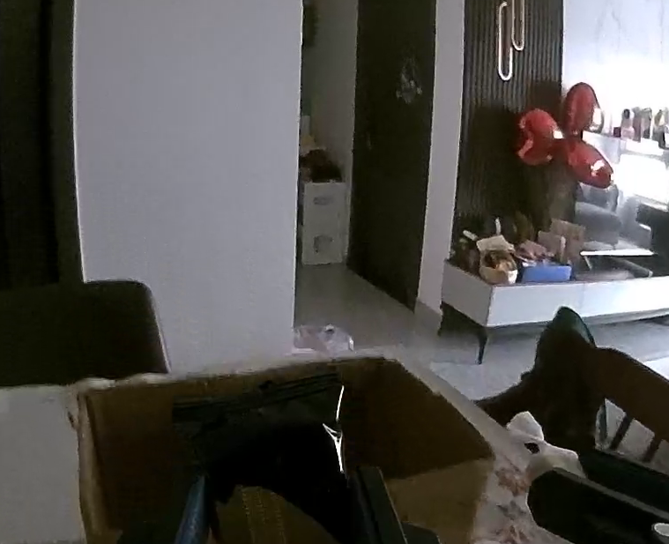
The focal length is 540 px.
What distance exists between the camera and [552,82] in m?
2.639

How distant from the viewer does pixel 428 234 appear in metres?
2.876

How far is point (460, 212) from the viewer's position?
265.4 cm

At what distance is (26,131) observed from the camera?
4.088 feet

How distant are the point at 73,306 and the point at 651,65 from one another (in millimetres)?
3623

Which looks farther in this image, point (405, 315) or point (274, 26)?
point (405, 315)

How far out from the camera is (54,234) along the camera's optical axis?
133.0cm

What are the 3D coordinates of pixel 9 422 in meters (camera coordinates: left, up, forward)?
(0.371, -0.164, 0.522)

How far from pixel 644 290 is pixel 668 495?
325.5 centimetres

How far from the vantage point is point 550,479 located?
0.453ft

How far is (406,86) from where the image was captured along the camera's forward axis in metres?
3.023

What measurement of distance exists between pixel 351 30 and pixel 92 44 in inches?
103.92

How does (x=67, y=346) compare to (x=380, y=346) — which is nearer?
(x=67, y=346)

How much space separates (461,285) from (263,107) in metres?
1.482

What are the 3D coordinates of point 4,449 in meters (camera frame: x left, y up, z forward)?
(0.348, -0.180, 0.475)

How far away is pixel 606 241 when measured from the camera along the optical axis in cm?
300.6

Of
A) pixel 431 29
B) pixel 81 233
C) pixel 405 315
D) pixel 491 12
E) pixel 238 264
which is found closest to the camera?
pixel 81 233
